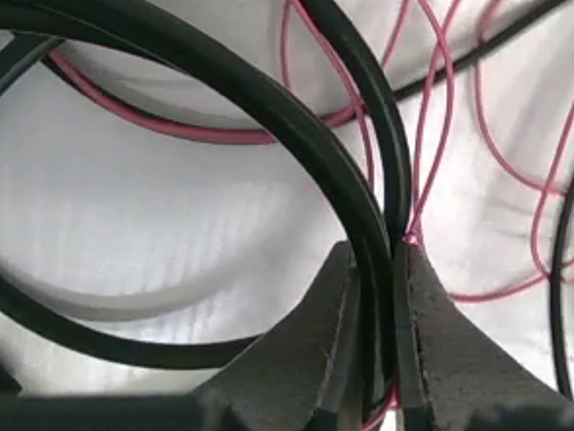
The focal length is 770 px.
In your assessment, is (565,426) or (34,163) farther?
(34,163)

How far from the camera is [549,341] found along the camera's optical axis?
7.88 inches

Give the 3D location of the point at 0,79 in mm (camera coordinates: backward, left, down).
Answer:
(-142, 50, -24)

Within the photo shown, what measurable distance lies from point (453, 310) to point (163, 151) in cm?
7.9

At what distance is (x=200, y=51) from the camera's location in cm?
10.2

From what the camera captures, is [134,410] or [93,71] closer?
[134,410]

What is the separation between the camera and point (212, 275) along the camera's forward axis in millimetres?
177

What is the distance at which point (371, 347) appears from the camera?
12.9cm

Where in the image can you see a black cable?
(314, 140)

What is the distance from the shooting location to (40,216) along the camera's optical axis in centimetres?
16.5

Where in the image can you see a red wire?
[418,142]

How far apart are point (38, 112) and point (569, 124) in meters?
0.11

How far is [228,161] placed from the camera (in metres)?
0.16

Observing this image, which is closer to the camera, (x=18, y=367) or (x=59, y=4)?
(x=59, y=4)

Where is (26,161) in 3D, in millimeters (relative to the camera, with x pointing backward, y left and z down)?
(-159, 51, -11)

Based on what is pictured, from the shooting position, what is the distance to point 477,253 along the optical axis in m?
0.18

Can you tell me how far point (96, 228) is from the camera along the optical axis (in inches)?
6.62

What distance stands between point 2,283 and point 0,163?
0.03 m

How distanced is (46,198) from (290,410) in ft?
0.34
